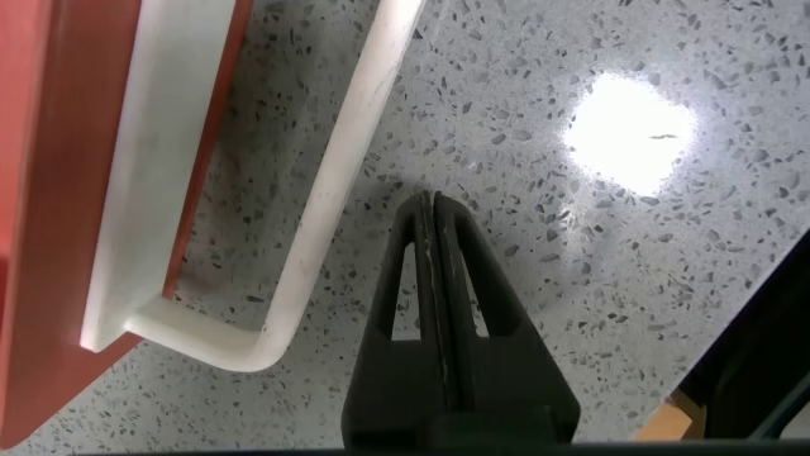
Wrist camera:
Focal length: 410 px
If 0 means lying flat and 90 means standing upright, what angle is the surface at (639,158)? 0 deg
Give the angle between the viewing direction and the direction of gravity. 17 deg
